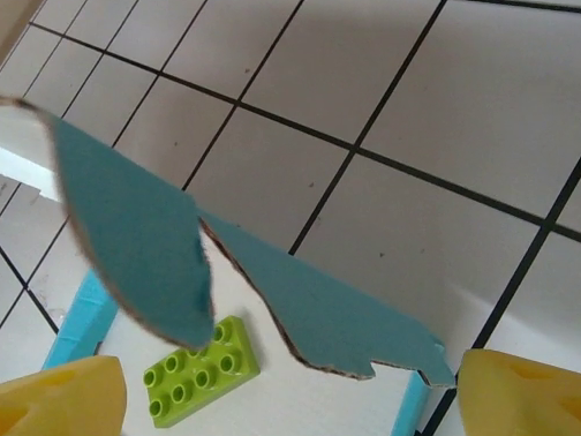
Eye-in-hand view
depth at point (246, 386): 22.8cm
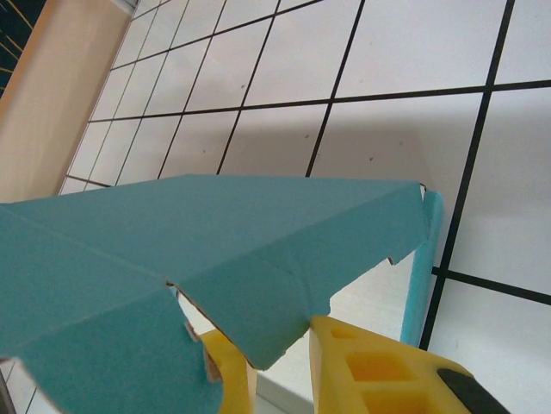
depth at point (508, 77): 17.3cm
